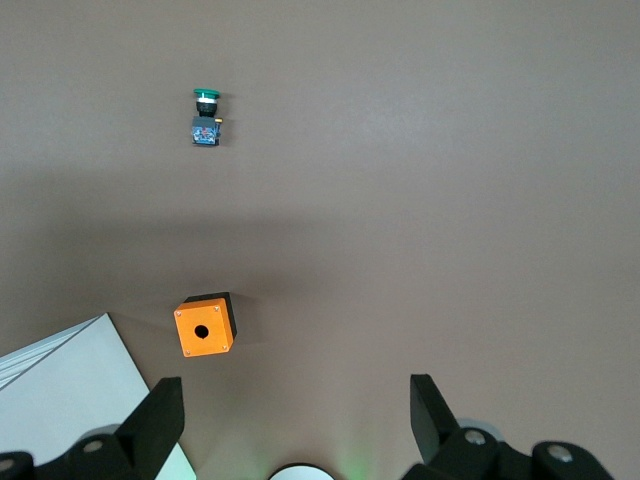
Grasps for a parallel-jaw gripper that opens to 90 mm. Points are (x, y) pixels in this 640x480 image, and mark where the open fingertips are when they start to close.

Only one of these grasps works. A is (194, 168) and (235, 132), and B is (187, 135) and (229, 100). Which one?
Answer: B

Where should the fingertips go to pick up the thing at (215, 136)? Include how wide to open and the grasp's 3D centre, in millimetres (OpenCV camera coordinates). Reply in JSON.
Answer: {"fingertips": [[190, 116], [229, 120]], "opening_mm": 58, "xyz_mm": [-169, -185, 582]}

